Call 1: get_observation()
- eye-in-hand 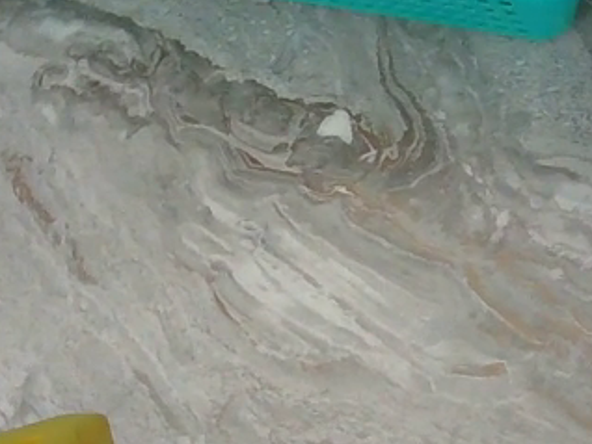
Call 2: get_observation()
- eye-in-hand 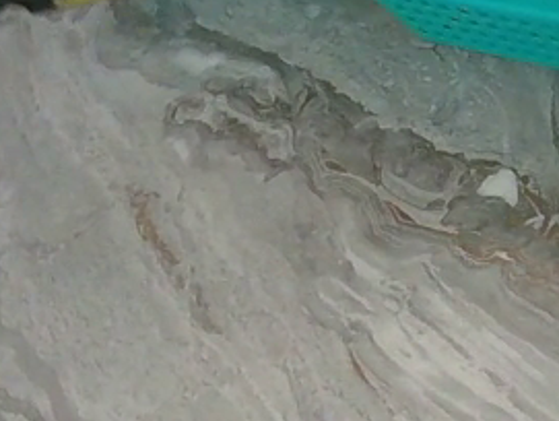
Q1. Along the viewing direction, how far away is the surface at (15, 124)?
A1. About 57.9 centimetres.

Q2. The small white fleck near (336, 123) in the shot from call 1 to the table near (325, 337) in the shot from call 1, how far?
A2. About 11.5 centimetres.

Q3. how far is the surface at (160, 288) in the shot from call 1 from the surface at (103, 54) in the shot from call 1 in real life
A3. About 16.8 centimetres.

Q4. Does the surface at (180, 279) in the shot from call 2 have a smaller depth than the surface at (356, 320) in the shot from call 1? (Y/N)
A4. N.

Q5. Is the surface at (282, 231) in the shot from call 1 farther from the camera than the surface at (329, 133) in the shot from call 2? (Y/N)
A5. N.

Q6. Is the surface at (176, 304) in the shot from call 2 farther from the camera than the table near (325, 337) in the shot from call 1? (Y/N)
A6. Y.

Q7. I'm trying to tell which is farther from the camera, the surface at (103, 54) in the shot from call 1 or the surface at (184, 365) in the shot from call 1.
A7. The surface at (103, 54) in the shot from call 1.

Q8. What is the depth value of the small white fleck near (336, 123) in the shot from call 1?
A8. About 39.3 centimetres.

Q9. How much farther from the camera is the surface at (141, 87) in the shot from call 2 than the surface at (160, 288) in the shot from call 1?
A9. 13.2 centimetres.

